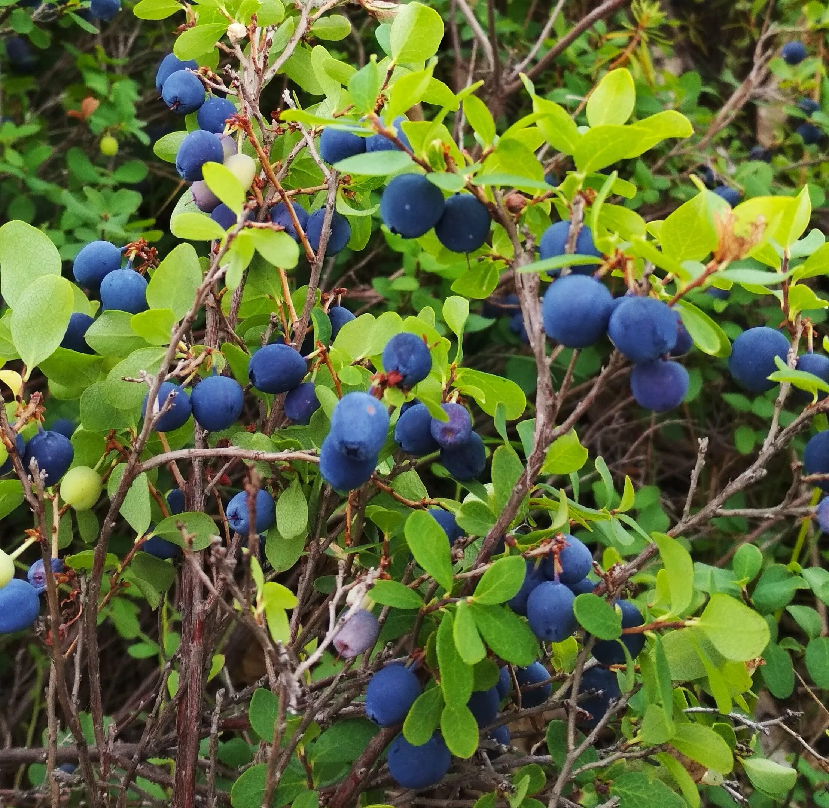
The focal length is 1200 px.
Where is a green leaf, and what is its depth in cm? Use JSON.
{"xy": [40, 318], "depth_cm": 20.3}
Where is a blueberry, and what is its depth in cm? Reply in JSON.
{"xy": [576, 310], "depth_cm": 16.9}
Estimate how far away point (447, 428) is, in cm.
20.2
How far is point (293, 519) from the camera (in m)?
0.209
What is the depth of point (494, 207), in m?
0.182
